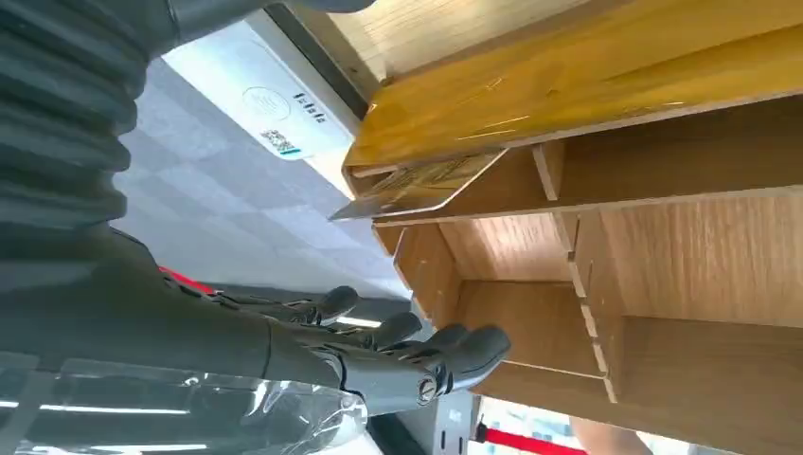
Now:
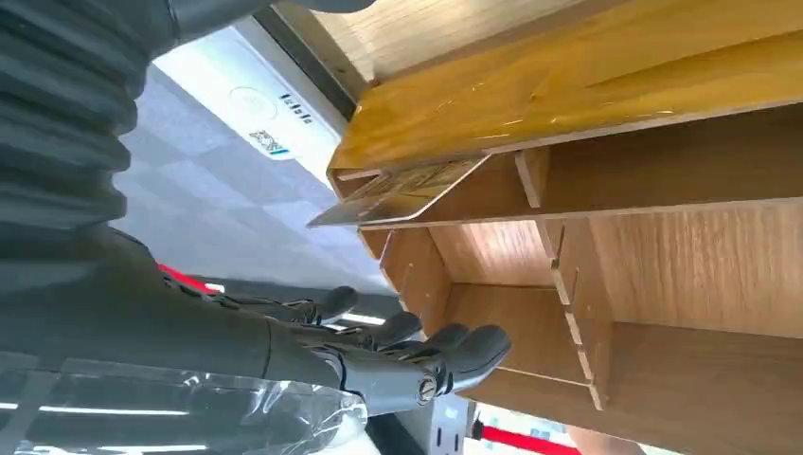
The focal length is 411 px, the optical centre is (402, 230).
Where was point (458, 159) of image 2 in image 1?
[476, 153]
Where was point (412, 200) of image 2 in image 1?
[435, 192]
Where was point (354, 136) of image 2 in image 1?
[368, 134]
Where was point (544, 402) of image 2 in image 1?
[557, 396]
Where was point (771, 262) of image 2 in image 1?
[783, 252]
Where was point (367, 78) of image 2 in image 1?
[380, 77]
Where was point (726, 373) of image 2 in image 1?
[740, 364]
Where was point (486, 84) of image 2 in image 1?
[501, 81]
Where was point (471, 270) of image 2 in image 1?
[481, 267]
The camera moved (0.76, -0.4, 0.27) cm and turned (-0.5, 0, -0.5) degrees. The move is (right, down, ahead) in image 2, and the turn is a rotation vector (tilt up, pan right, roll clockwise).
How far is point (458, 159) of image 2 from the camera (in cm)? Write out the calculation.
Same point in image 1: (476, 153)
Lens distortion: small
With the camera's turn undone = (476, 153) rotated by (0.5, 0, 0.5) degrees = (477, 150)
Shift in x = 477 − 458 = 19 px
Pixels from centre = 477 − 402 = 75 px
Depth = (focal length × move right − pixels from centre × move ahead) ÷ shift = (411 × 0.76 − 75 × 0.27) ÷ 19 = (312.36 − 20.25) ÷ 19 = 292.11 ÷ 19 = 15.4 cm
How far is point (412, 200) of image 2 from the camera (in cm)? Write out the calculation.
Same point in image 1: (435, 192)
Lens distortion: small
With the camera's turn undone = (435, 192) rotated by (0.5, 0, 0.5) degrees = (435, 189)
Shift in x = 435 − 412 = 23 px
Pixels from centre = 435 − 402 = 33 px
Depth = (focal length × move right − pixels from centre × move ahead) ÷ shift = (411 × 0.76 − 33 × 0.27) ÷ 23 = (312.36 − 8.91) ÷ 23 = 303.45 ÷ 23 = 13.2 cm
